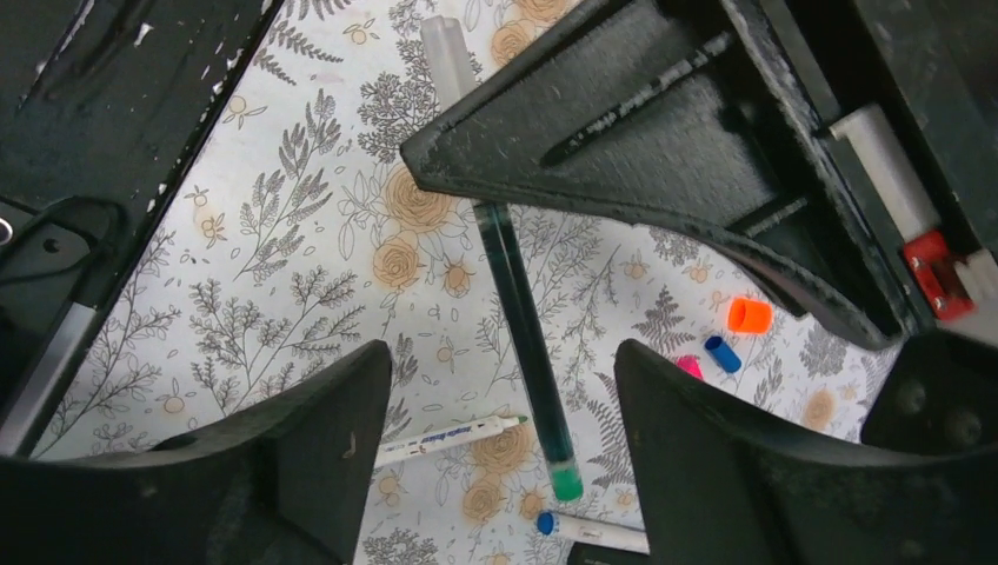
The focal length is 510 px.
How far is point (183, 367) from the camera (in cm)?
26.6
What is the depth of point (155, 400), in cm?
26.3
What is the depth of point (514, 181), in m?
0.126
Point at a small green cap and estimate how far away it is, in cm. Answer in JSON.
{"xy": [566, 482], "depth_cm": 15.4}
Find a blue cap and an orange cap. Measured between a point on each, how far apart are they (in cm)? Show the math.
Blue cap: at (725, 358), depth ≈ 39.3 cm
Orange cap: at (750, 314), depth ≈ 40.0 cm
Offset across the image ≈ 4.0 cm
Depth offset = 40.0 - 39.3 = 0.7 cm
Straight-line distance = √(offset across the image² + depth offset²) = √(4.0² + 0.7²) = 4.1 cm
